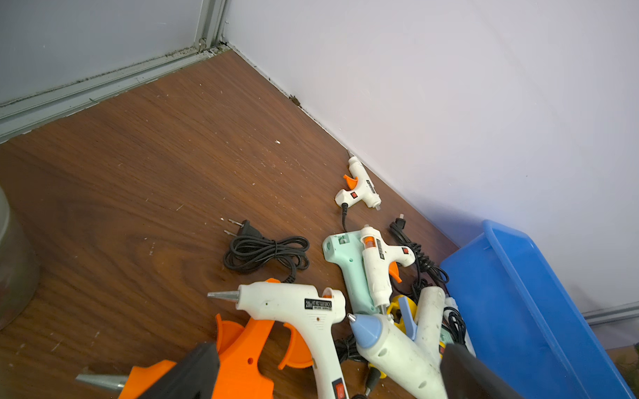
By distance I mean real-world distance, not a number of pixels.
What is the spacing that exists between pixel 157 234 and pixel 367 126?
1.438 feet

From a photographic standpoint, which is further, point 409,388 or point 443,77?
point 443,77

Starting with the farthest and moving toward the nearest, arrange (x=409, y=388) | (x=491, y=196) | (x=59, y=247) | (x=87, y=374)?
1. (x=491, y=196)
2. (x=409, y=388)
3. (x=59, y=247)
4. (x=87, y=374)

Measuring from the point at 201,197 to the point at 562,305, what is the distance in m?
0.744

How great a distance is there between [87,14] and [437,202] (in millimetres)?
653

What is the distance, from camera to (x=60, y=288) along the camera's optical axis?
166 mm

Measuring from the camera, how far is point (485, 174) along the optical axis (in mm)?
505

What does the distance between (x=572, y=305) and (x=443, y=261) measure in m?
0.314

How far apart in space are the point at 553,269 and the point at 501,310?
38.4 centimetres

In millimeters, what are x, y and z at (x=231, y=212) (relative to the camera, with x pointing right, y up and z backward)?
(-103, -16, -278)

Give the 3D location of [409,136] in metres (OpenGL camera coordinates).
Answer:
(0.194, 0.125, -0.510)

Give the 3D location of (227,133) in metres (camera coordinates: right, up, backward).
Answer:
(-0.132, 0.087, -0.348)

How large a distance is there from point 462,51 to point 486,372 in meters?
0.480

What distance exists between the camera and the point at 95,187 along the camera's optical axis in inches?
8.49

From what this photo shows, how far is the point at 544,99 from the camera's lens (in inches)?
16.03

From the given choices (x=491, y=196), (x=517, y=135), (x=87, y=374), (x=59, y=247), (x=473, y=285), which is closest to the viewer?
(x=87, y=374)

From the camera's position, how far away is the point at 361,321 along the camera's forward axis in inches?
8.68

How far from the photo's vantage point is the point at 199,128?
0.323 m

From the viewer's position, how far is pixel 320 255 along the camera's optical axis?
12.56 inches

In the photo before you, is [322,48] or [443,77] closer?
[443,77]

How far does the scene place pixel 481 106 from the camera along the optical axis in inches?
17.36

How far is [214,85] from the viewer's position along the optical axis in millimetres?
391

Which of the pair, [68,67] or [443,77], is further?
[443,77]
